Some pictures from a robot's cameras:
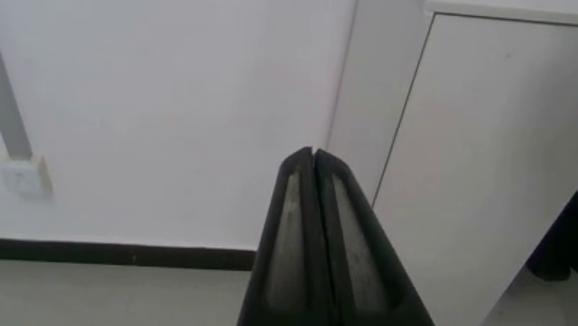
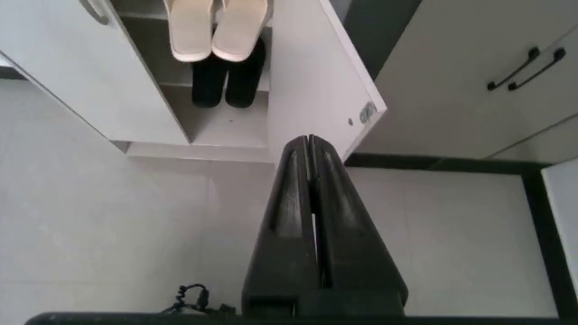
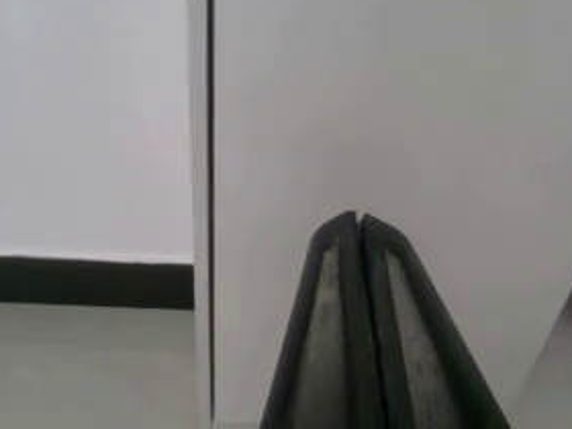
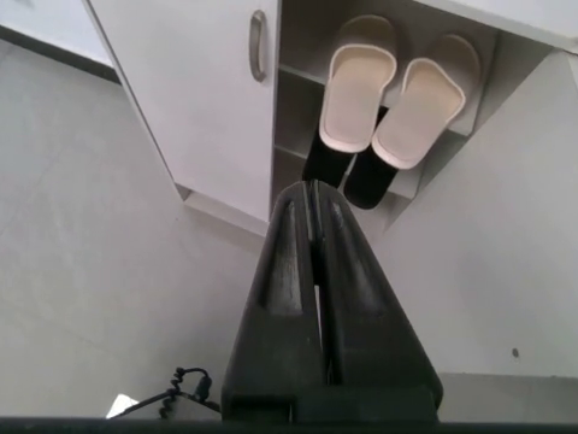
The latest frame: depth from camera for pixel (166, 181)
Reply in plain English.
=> Somewhere near 105.2cm.
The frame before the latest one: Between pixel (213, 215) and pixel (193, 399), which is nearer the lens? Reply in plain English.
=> Pixel (213, 215), it seems.
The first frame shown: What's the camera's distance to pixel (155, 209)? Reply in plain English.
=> Its depth is about 87.9cm.
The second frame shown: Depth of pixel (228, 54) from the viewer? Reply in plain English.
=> Estimated at 53.1cm.
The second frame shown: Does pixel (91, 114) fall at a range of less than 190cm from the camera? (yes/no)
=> Yes
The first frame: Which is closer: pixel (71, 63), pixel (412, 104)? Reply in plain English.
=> Pixel (412, 104) is nearer.
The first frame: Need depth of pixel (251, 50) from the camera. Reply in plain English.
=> Around 68.1cm.
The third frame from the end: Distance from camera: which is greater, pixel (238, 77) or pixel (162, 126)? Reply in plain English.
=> Farther: pixel (162, 126)
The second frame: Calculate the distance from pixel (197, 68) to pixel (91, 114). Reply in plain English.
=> Around 37.2cm, point to point.
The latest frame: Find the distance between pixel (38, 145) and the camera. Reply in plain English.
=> Maybe 108.8cm.
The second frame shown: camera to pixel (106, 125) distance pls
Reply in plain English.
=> Pixel (106, 125) sits about 91.8cm away.
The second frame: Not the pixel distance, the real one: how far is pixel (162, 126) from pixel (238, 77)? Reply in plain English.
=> It comes to 30.7cm.
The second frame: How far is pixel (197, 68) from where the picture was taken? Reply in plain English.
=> Its depth is about 73.4cm.
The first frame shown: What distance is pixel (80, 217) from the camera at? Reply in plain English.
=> Estimated at 88.5cm.
